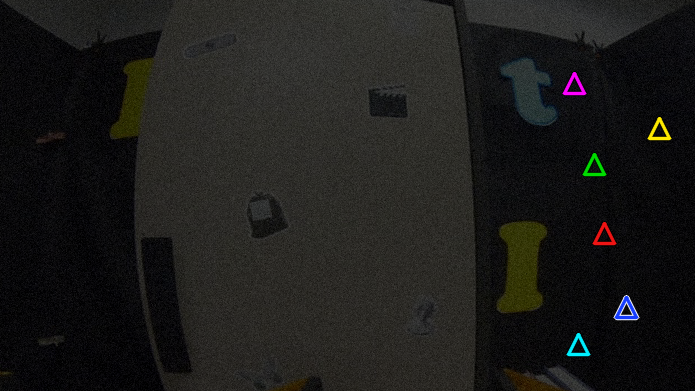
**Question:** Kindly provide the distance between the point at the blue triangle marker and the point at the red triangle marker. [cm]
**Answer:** around 30.5 centimetres

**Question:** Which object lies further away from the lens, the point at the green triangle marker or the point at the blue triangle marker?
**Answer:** the point at the green triangle marker

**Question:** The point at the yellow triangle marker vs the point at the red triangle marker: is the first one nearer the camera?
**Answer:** yes

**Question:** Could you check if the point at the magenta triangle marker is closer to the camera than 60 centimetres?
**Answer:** no

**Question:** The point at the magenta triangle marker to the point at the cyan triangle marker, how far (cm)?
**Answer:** around 109.7 centimetres

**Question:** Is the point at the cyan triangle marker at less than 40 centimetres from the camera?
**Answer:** no

